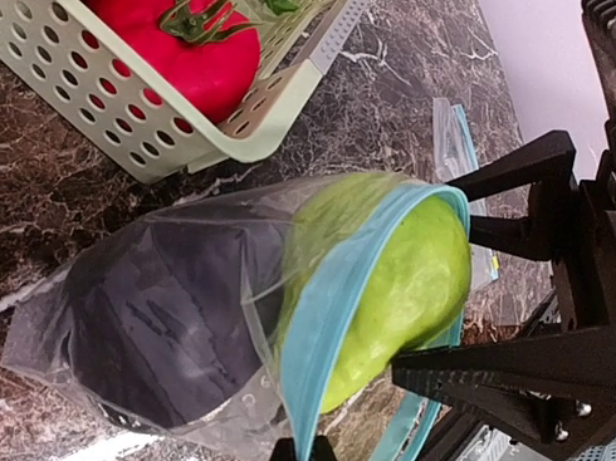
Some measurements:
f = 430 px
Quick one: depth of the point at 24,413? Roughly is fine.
The depth is 0.14 m.
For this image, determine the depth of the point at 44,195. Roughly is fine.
The point at 44,195 sits about 0.17 m away.
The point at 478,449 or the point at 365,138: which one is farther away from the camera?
The point at 478,449 lies farther out.
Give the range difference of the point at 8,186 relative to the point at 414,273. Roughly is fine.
The point at 8,186 sits 0.02 m further back.
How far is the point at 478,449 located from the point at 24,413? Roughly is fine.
Estimated: 0.42 m.
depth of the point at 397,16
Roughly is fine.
Approximately 0.41 m.
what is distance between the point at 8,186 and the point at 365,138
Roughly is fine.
Somewhere around 0.25 m.
